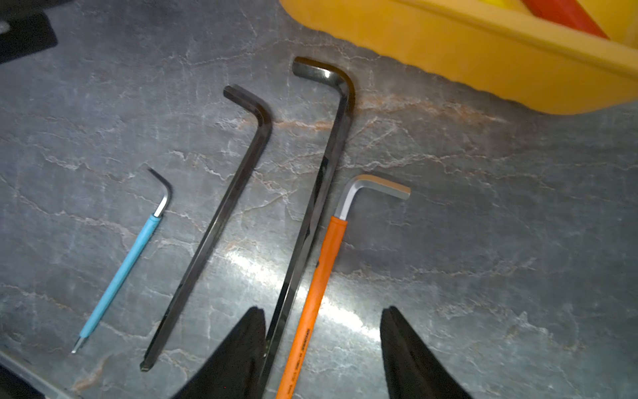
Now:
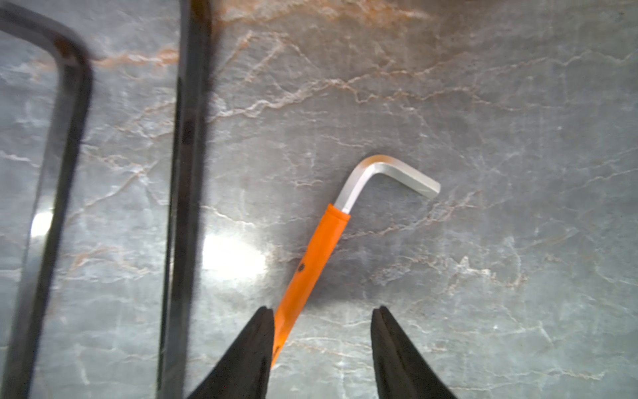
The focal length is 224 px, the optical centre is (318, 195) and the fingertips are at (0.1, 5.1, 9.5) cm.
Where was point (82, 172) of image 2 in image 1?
[248, 188]
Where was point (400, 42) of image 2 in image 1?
[483, 136]
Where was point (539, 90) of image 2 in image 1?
[600, 186]
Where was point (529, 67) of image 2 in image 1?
[591, 168]
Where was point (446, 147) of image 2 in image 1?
[513, 217]
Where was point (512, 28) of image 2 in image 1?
[577, 138]
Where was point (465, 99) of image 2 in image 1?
[533, 184]
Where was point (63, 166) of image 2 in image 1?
[237, 182]
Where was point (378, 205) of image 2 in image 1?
[451, 252]
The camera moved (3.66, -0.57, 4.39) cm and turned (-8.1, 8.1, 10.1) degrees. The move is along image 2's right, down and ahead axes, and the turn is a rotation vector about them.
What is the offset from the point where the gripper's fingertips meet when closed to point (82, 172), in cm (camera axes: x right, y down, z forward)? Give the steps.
Match in image 1: (248, 188)
Lens distortion: small
Corrected for the turn = (248, 188) rotated by (8.1, -8.1, -10.1) degrees = (207, 171)
Shift in x = 207 − 82 = 125 px
Pixels from centre = 207 − 318 = -111 px
Depth = (focal length × move right − pixels from centre × move ahead) / shift = (224 × 3.66 − (-111) × 4.39) / 125 = (819.84 − (-487.29)) / 125 = 1307.13 / 125 = 10.5 cm
Right of the camera = (x − centre x) × depth / focal length = (82 − 318) × 10.5 / 224 = -11.1 cm
Down from the camera = (y − centre y) × depth / focal length = (172 − 195) × 10.5 / 224 = -1.1 cm
Offset = (right, down, depth) − fingertips = (-11.1, -1.1, 10.5) − (0.1, 5.1, 9.5) = (-11.2, -6.2, 1.0) cm
Is that point where the fingertips would close? no
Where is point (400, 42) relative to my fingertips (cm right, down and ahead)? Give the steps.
Match in image 1: (483, 136)
Lens distortion: small, but non-square pixels can throw off triangulation
Estimated depth ≈ 10.1 cm
Right of the camera ≈ 3.7 cm
Down from the camera ≈ -6.4 cm
Offset = (right, down, depth) − fingertips = (3.7, -6.4, 10.1) − (0.1, 5.1, 9.5) = (3.6, -11.5, 0.6) cm
Is that point where the fingertips would close? no
